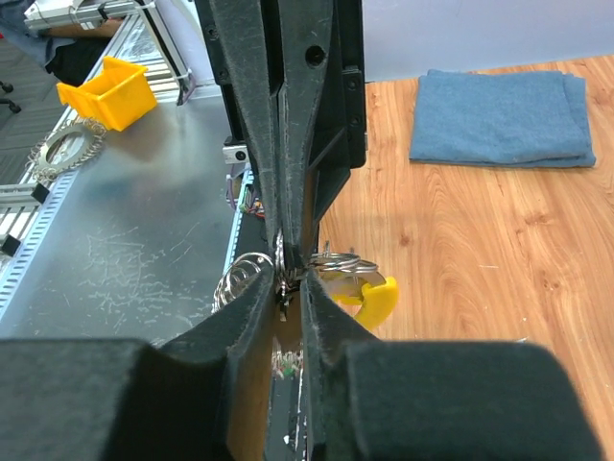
more remote of point (136, 151) and point (402, 232)	Point (136, 151).
point (557, 60)-point (212, 44) closer to camera	Point (212, 44).
point (60, 107) z-depth	2368mm.
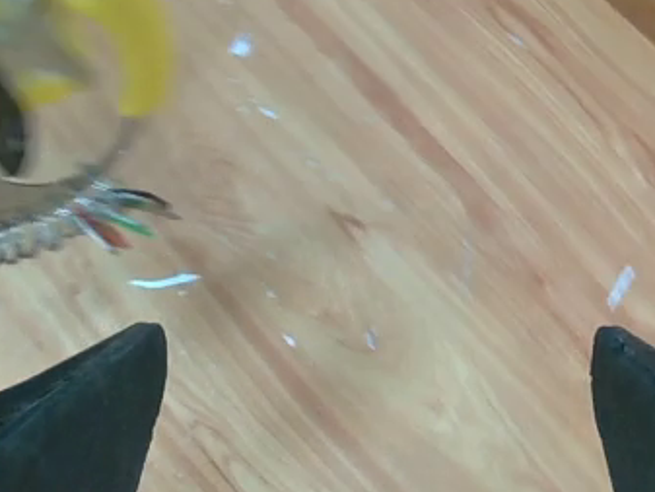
point (527, 382)-point (59, 438) closer to camera	Point (59, 438).
point (162, 242) z-depth	407mm.
